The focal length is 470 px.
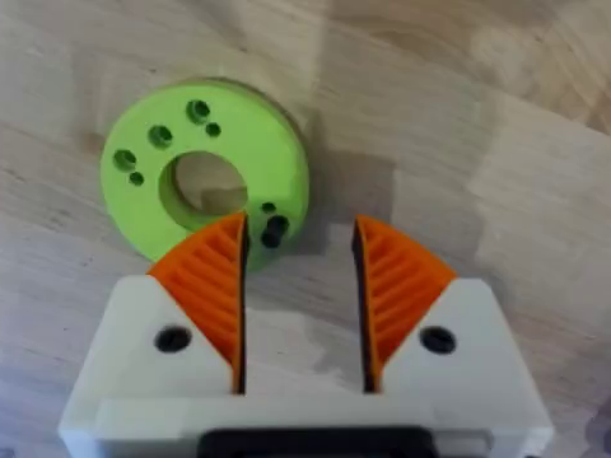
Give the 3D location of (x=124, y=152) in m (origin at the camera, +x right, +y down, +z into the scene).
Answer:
(-0.079, -0.034, 0.200)

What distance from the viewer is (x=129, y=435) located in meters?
0.10

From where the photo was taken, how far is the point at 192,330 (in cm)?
14.1

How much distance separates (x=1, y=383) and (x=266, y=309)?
0.17 metres

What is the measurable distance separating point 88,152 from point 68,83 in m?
0.03

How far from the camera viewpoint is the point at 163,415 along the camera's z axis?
0.355 feet

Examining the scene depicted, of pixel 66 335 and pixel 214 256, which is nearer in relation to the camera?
pixel 214 256

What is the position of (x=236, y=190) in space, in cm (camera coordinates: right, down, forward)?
(-3.3, -1.9, 22.1)

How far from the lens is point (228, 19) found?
19.2 centimetres

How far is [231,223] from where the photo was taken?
186 millimetres

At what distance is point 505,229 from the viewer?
0.752ft

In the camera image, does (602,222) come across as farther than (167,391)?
Yes

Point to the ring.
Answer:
[204,171]

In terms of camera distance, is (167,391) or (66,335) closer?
(167,391)

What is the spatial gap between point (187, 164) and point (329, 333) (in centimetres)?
11.8

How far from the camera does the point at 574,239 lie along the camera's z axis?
0.23 metres

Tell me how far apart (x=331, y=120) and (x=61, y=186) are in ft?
0.44

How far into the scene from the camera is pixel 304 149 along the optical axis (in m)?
0.21
